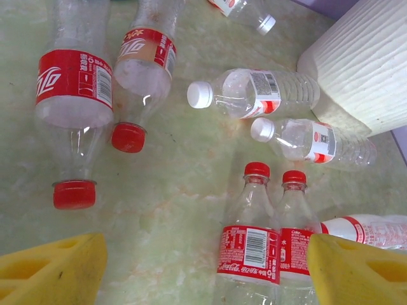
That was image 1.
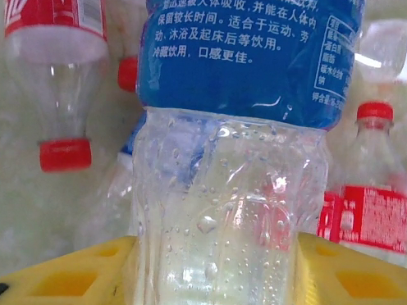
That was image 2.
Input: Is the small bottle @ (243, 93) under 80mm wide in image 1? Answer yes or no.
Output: Yes.
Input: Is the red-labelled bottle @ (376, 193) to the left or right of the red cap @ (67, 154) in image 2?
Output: right
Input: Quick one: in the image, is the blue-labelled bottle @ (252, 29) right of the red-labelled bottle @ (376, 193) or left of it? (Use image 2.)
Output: left
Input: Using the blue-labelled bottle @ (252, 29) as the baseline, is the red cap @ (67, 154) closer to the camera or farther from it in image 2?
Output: farther
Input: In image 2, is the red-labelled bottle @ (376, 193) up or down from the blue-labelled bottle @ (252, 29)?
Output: down
